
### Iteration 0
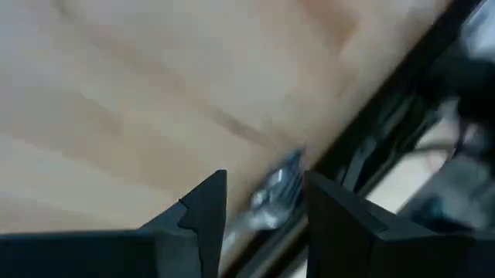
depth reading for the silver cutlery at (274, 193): 24.0cm

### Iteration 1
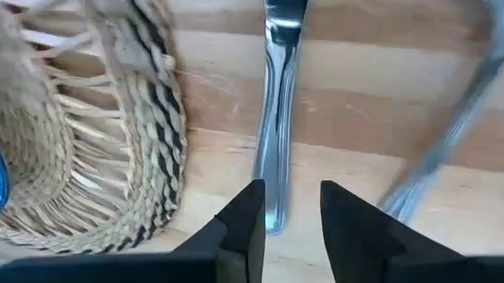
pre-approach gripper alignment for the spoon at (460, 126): right 5.4cm; up 2.4cm

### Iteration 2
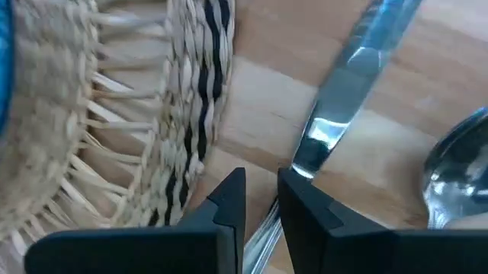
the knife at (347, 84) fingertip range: 5.4cm

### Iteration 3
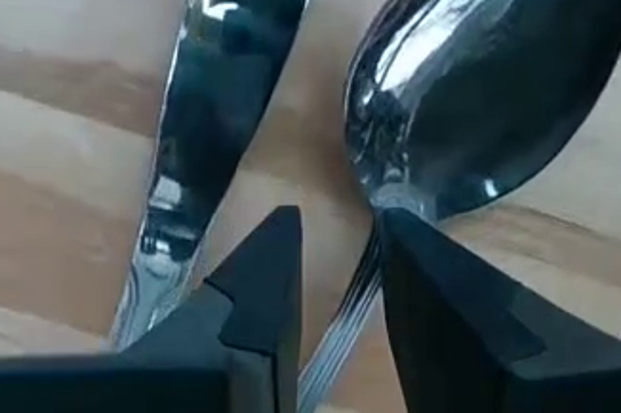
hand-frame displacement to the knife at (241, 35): left 2.0cm; up 3.5cm; forward 0.3cm
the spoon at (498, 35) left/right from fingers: right 2.1cm
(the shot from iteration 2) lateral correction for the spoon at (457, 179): right
